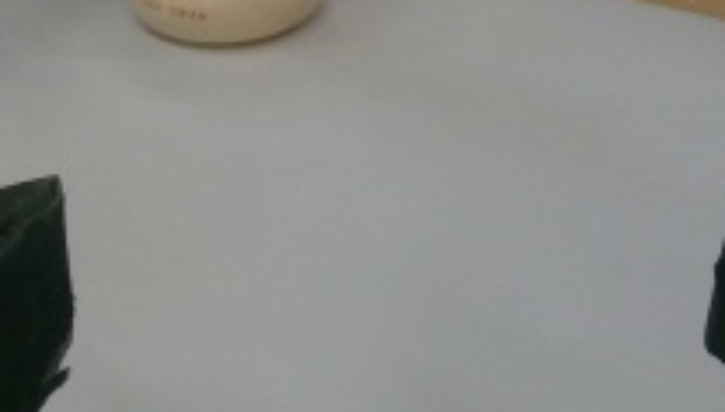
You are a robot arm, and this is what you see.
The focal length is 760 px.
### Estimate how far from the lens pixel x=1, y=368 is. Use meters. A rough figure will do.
0.07 m

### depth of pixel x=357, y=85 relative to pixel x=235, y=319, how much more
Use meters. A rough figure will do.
0.11 m

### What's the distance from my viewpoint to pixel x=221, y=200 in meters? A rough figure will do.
0.27 m

